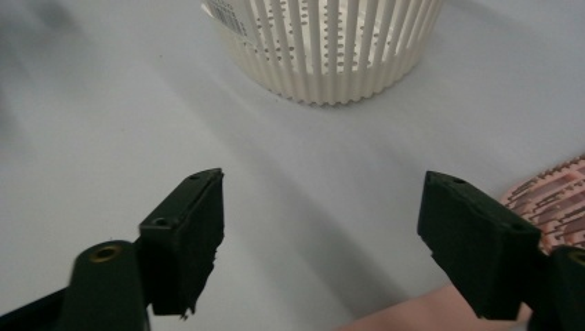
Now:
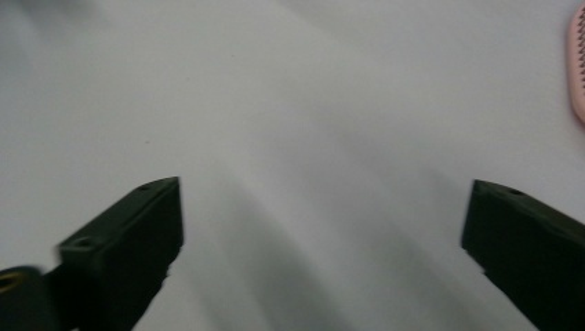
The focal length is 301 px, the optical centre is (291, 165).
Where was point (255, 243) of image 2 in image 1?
out of view
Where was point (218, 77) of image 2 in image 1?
hidden
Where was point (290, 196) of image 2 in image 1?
out of view
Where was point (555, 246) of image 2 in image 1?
on the gripper
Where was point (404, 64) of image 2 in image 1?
[340, 234]
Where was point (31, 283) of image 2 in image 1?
on the gripper
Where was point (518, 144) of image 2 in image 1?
out of view
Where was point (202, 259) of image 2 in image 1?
out of view
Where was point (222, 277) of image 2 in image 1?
out of view
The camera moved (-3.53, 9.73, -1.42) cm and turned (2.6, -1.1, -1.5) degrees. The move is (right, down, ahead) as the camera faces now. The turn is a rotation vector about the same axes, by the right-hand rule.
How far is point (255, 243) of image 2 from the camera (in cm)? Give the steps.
Match in image 1: out of view, so can't triangulate
Depth ≈ 12.6 cm
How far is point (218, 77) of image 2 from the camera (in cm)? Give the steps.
Match in image 1: hidden, so can't triangulate
Depth ≈ 17.7 cm
